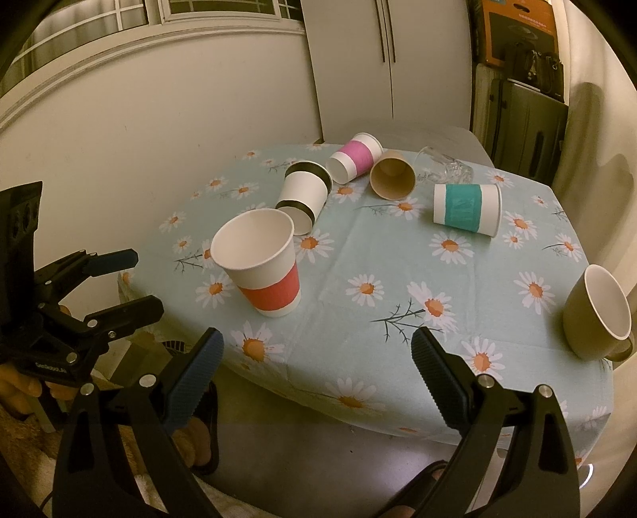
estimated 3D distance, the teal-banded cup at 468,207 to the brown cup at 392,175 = 6.0 in.
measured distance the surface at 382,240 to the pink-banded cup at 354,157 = 6.6 in.
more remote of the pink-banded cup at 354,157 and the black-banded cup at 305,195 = The pink-banded cup.
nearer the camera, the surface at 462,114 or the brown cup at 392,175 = The brown cup at 392,175.
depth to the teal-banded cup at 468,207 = 9.9 in.
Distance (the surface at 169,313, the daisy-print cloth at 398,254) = 11.9 in.
